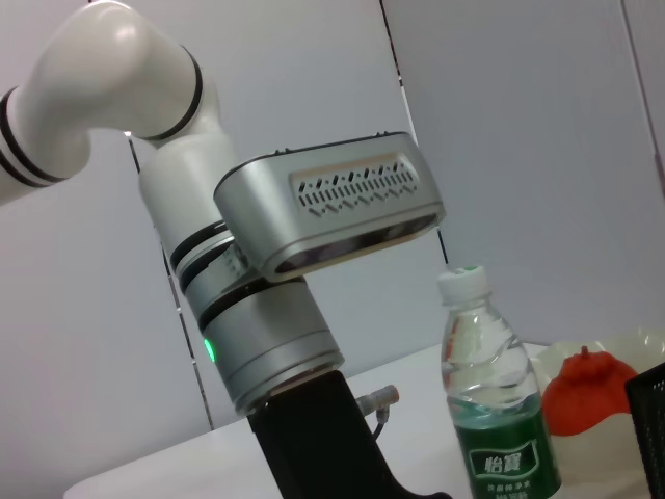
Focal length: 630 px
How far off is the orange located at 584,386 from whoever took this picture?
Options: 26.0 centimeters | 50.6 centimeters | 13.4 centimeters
50.6 centimeters
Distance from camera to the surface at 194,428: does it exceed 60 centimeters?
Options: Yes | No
Yes
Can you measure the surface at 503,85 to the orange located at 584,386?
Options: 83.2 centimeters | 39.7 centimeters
39.7 centimeters
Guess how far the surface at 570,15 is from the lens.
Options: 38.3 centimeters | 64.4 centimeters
64.4 centimeters
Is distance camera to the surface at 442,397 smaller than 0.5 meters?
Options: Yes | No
No
